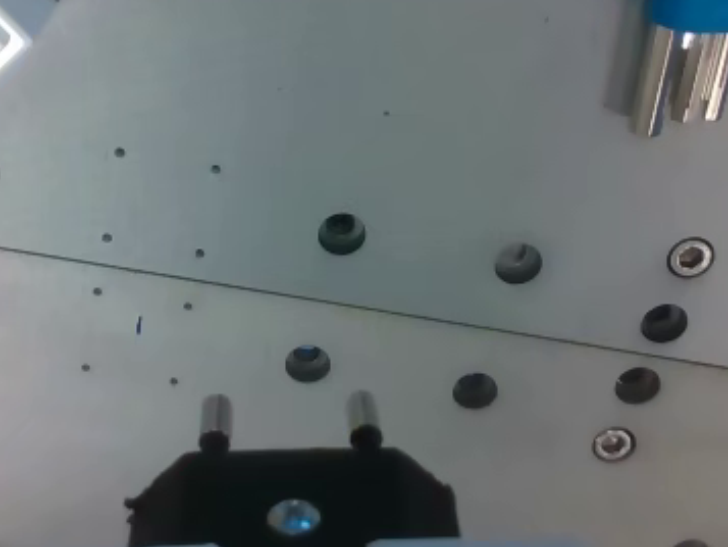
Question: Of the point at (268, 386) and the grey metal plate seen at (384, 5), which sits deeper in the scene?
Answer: point at (268, 386)

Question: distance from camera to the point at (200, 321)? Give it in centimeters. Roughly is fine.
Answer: 49

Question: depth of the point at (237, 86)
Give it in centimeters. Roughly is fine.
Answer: 44

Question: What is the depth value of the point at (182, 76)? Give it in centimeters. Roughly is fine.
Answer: 44

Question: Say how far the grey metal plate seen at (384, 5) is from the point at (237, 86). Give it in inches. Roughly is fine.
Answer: 2

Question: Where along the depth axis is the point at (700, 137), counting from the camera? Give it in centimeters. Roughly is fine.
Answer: 47

